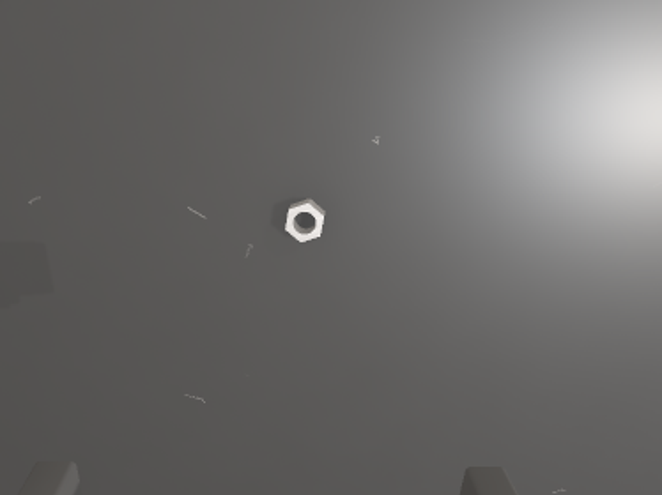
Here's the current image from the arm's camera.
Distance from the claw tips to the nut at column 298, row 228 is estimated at 18 centimetres.
